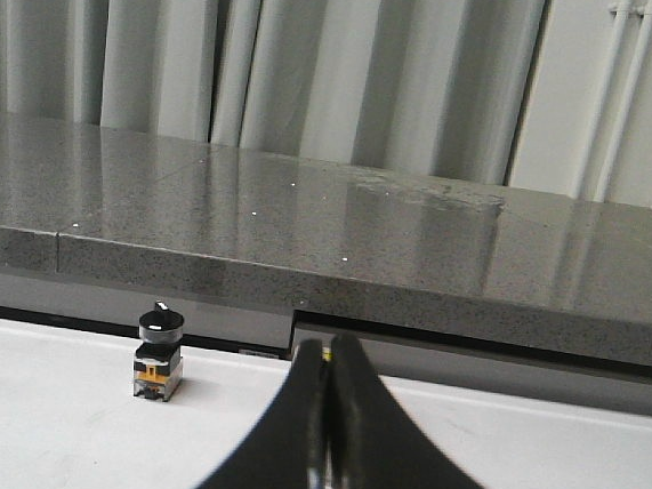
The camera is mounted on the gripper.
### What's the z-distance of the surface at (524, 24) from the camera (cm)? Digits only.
103.0

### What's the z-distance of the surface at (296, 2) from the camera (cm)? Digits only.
105.7

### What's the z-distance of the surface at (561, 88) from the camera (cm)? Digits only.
106.0

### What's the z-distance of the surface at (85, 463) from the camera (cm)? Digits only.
38.5

